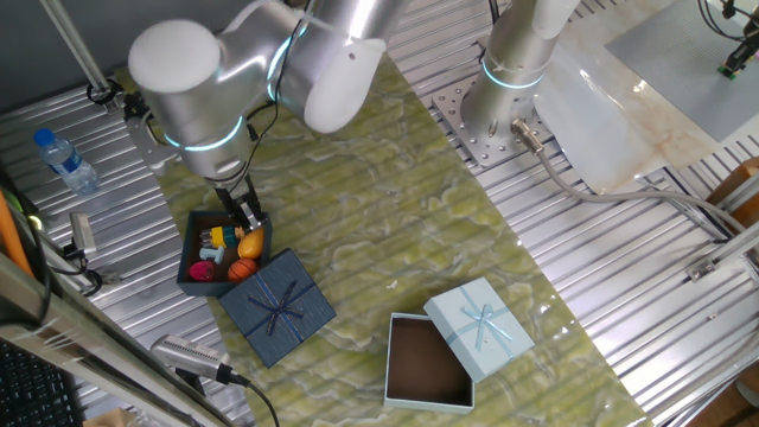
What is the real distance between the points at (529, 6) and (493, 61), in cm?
15.9
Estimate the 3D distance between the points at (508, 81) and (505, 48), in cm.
7.8
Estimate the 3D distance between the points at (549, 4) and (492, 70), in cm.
21.0
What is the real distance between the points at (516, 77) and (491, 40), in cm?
8.5
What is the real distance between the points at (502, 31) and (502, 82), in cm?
11.0
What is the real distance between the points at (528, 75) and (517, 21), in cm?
12.6
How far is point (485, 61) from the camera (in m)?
1.09
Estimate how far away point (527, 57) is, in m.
1.01
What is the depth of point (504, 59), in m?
1.03
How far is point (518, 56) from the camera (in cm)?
100.8
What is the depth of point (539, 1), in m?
0.88
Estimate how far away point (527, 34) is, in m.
0.96
